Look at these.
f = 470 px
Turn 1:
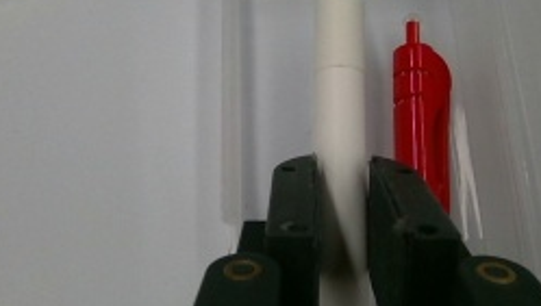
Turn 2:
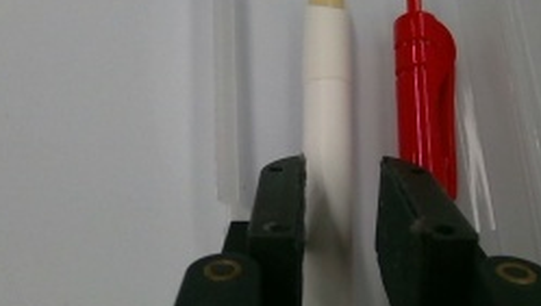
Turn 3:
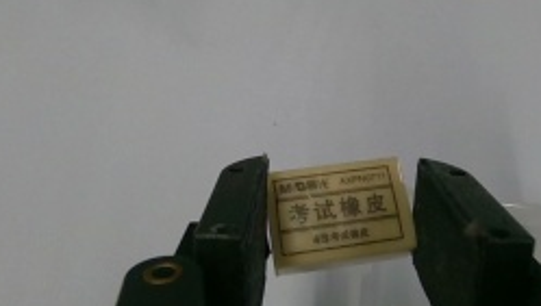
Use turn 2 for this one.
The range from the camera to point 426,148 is 11.3 centimetres.
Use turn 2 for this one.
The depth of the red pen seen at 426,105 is 11.5 centimetres.
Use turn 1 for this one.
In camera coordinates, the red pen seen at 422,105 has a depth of 12.4 centimetres.
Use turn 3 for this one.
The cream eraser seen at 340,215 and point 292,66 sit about 12.3 centimetres from each other.
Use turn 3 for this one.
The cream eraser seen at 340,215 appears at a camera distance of 8.9 centimetres.
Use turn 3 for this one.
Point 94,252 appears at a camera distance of 17.3 centimetres.
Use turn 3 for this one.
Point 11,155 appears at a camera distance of 18.7 centimetres.
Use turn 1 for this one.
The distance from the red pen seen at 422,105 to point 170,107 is 7.1 centimetres.
